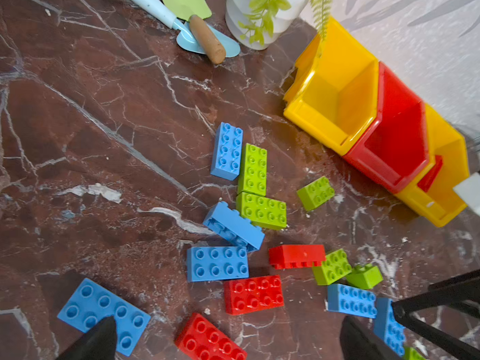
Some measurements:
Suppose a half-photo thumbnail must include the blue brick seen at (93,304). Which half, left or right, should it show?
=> left
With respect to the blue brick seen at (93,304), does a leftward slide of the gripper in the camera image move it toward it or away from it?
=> toward it
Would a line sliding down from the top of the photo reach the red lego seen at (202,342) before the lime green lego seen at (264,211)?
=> no
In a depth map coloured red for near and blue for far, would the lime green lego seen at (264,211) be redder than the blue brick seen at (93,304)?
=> no
